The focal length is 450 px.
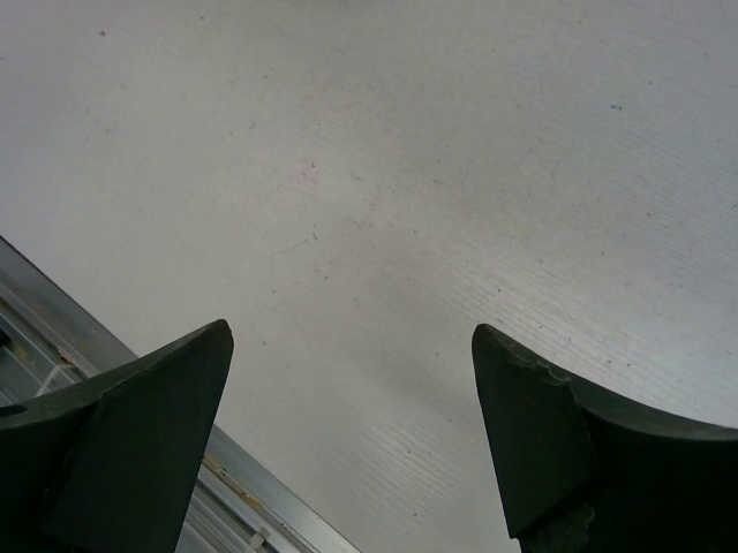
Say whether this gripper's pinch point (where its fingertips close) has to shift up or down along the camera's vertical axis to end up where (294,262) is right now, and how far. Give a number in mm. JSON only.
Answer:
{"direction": "up", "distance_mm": 32}

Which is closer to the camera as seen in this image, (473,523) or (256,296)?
(473,523)

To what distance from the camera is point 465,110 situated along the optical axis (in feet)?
1.076

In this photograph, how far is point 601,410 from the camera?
0.079 m

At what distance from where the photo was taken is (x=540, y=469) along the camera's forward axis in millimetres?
94

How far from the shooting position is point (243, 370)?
0.331 metres

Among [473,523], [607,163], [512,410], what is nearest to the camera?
[512,410]

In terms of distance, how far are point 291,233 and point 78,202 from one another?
0.207m

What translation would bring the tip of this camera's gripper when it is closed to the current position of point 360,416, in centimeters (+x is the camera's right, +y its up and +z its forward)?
(0.0, -7.4, 15.7)

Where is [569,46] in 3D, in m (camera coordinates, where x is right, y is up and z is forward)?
(0.142, 0.169, 0.318)

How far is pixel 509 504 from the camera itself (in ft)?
0.373

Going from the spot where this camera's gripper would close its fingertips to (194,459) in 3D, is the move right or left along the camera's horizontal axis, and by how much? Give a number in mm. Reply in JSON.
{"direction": "left", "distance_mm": 40}

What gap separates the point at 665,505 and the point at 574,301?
0.814 ft

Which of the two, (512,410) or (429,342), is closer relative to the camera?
(512,410)

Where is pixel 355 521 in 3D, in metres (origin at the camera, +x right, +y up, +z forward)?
(-0.009, -0.156, 0.294)

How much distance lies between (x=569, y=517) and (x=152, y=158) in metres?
0.405

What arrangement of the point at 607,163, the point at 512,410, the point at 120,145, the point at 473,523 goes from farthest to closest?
the point at 120,145 > the point at 607,163 > the point at 473,523 > the point at 512,410

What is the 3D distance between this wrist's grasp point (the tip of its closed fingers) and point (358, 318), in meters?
0.169

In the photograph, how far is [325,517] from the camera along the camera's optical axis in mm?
299

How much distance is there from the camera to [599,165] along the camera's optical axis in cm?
30.0

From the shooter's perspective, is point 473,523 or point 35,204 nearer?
point 473,523

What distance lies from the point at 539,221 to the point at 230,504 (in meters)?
0.293

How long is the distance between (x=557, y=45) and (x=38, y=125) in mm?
460

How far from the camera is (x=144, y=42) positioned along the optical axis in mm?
411

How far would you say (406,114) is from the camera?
338mm

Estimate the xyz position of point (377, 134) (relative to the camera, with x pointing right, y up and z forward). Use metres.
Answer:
(0.006, 0.113, 0.341)

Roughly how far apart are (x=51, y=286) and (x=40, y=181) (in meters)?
0.101
